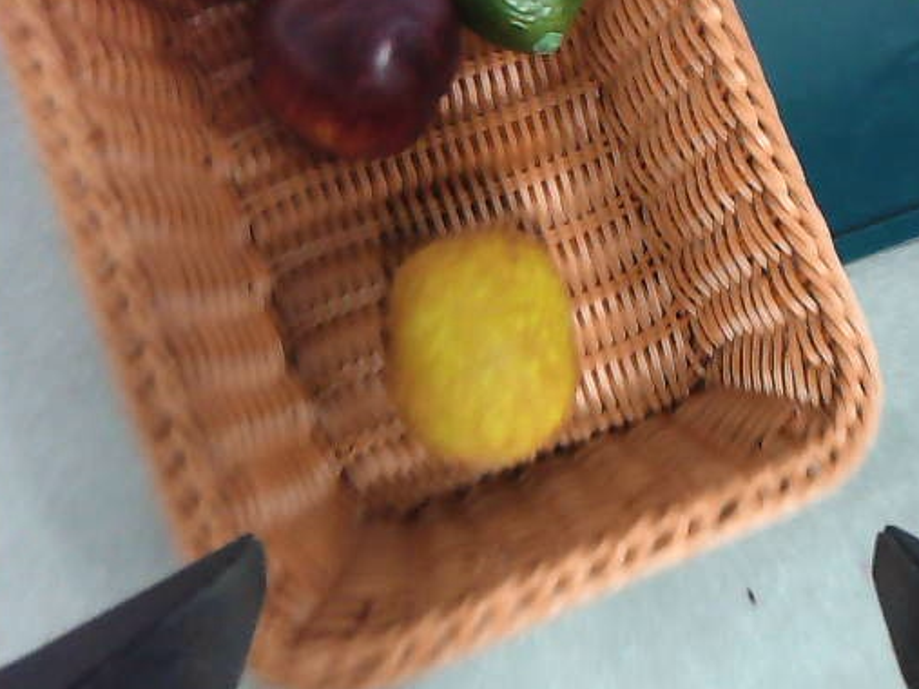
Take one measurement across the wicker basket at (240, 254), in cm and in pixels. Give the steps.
Actual span: about 19.8 cm
Opposite edges: (105, 333), (768, 93)
Span in pixels = sqrt((768 - 105)^2 + (333 - 93)^2) = 705 px
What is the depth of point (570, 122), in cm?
29.5
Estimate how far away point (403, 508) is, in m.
0.277
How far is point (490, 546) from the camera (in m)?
0.241
